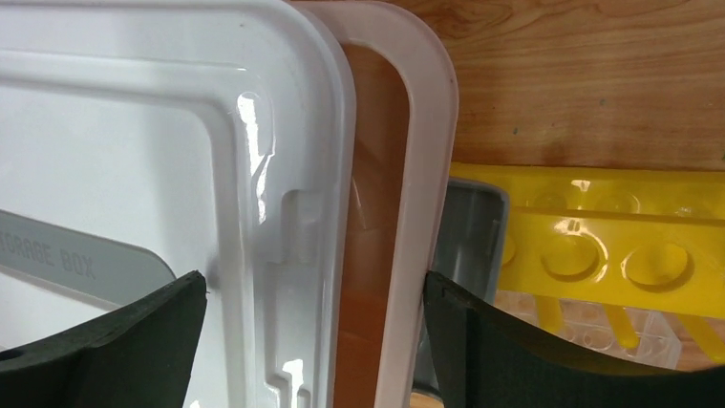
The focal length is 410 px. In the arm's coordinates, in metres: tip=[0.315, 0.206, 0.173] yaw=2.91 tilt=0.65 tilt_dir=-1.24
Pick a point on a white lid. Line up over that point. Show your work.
White lid: pixel (141, 123)
Spot straight below the gripper: (314, 280)
Gap right in the image ≈ -0.059 m
Gap up in the image ≈ 0.055 m
Image right, in the arm's axes = (cos(yaw), sin(yaw)) = (cos(2.91), sin(2.91)) = (-0.973, 0.230)
Image up, in the arm's axes = (-sin(yaw), cos(yaw)) = (-0.230, -0.973)
Move = gap right * image right + gap up * image up = -0.059 * (-0.973, 0.230) + 0.055 * (-0.230, -0.973) = (0.045, -0.067) m
Target = tip + move = (0.315, 0.206) + (0.045, -0.067) = (0.360, 0.139) m
Length of the move = sqrt(0.045^2 + (-0.067)^2) = 0.081 m
Lined up to begin with (within 0.02 m)? 0.081 >= 0.02, so no
